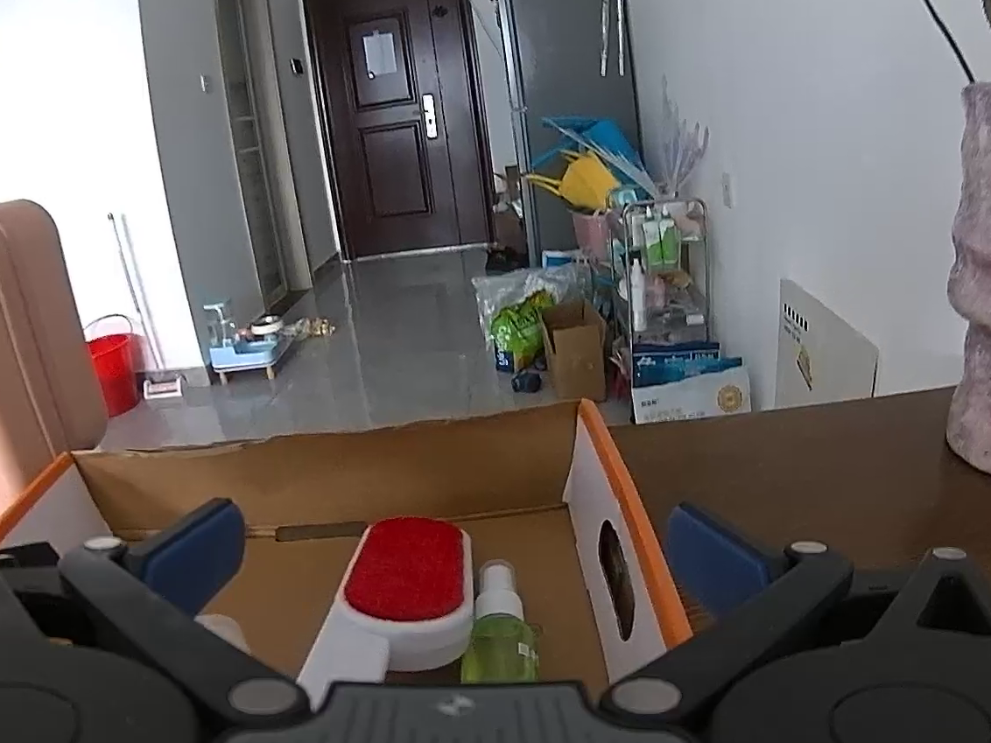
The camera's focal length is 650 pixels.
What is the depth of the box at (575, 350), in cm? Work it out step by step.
Real size ≈ 19.0 cm
Opposite edges: (545, 352), (603, 350)
Size in the image = √((603 − 545)² + (352 − 350)²) = 58 px
Depth = focal length × real size ÷ size in the image = 650 × 19.0 ÷ 58 = 212.9 cm
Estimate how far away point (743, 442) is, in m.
0.413
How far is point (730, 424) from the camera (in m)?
0.437
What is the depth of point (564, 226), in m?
2.785
